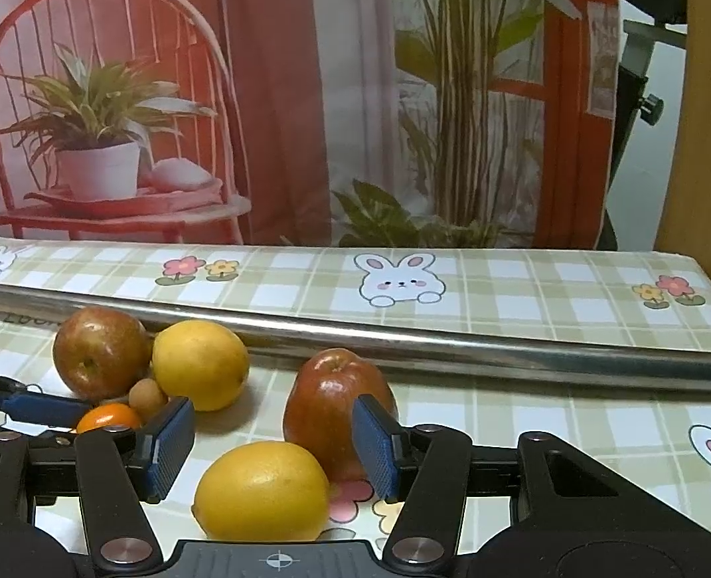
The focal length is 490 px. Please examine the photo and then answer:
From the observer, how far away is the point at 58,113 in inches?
26.47

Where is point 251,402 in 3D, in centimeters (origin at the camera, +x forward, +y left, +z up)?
(34.6, 7.4, -8.2)

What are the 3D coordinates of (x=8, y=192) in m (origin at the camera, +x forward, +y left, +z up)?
(0.748, 0.637, 0.185)

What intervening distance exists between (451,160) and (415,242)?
0.480ft

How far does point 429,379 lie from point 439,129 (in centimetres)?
45.9

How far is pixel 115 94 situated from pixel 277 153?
0.28 m

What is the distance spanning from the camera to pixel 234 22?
0.61 metres

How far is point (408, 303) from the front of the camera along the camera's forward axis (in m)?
0.44

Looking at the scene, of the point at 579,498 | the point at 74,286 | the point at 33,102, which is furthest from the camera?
the point at 33,102

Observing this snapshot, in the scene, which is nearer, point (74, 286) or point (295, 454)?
point (295, 454)

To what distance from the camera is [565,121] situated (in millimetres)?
687

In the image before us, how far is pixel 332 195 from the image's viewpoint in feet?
2.50

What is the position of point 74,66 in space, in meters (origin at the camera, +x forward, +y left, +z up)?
(0.631, 0.428, 0.355)

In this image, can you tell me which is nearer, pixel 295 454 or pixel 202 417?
pixel 295 454

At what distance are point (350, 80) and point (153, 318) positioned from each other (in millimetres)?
453

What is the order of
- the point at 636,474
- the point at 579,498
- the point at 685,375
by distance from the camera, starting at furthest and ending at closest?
1. the point at 685,375
2. the point at 636,474
3. the point at 579,498

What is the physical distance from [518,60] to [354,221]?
0.36 meters

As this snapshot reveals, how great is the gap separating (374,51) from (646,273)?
454mm

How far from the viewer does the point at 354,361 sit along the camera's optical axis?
0.29 meters

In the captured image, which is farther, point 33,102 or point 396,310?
point 33,102

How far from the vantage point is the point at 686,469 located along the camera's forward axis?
267 mm

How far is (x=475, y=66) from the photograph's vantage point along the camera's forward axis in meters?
0.65

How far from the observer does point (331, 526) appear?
10.28 inches
